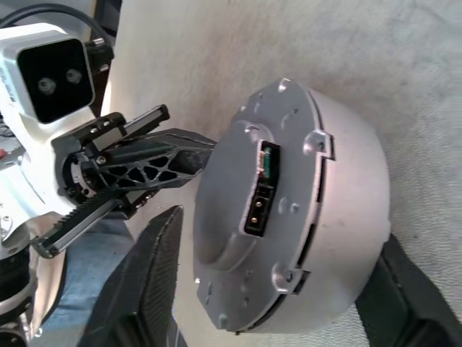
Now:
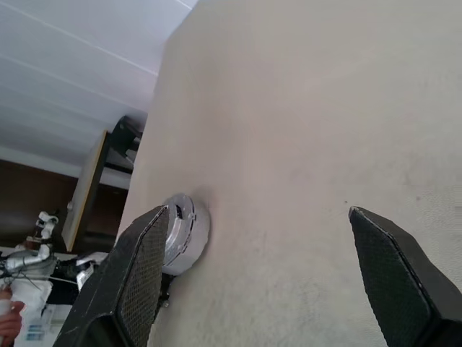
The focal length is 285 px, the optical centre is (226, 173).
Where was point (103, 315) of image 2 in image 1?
on the gripper
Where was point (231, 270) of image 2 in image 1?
[200, 56]
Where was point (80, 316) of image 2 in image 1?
on the gripper
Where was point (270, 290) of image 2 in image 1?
[232, 59]
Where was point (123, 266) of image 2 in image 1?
on the gripper
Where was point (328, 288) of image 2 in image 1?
[285, 31]
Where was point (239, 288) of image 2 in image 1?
[206, 70]
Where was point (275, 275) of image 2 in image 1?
[239, 42]
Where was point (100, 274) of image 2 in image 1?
on the gripper
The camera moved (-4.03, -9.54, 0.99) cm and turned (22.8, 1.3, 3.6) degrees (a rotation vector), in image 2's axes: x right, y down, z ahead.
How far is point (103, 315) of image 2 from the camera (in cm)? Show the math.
Match in image 1: it moves with the camera, so can't triangulate
Depth by eye: about 6.1 cm
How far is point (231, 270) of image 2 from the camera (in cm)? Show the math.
Match in image 1: (200, 56)
Lens distortion: small
Corrected for the turn = (200, 56) rotated by (-22.8, -1.3, -3.6) degrees = (192, 177)
Shift in y = 177 - 270 = -93 px
Pixels from centre = 177 - 173 = 4 px
Depth = (focal length * move down - pixels from centre * move ahead) / shift = (285 * (-9.54) - 4 * 0.99) / (-93) = (-2718.9 - 3.96) / (-93) = -2722.86 / (-93) = 29.3 cm
